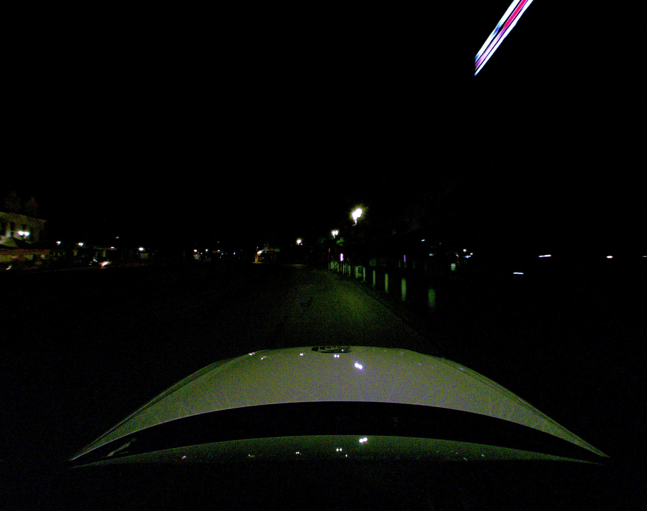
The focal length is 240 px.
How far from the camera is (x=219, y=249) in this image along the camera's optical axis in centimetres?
6616

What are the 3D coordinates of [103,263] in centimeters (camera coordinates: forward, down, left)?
(4992, 197, 4619)

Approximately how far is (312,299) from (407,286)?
502cm

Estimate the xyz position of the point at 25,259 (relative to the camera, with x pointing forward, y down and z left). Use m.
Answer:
(25.42, 0.56, 31.80)

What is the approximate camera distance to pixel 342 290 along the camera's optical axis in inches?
427

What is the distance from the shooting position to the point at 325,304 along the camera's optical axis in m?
7.84

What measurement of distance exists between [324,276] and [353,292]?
8.40m

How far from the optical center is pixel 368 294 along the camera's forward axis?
990 cm

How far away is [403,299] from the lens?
7.59 metres

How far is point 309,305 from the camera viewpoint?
7831 mm

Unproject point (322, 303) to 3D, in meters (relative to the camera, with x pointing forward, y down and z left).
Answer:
(8.17, 1.63, 0.20)

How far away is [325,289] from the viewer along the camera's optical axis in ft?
37.8

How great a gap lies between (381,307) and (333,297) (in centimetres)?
242

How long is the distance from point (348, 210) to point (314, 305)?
26.9m

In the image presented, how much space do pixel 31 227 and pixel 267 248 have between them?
1725 inches

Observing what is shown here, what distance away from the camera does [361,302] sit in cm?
804

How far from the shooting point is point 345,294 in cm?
999
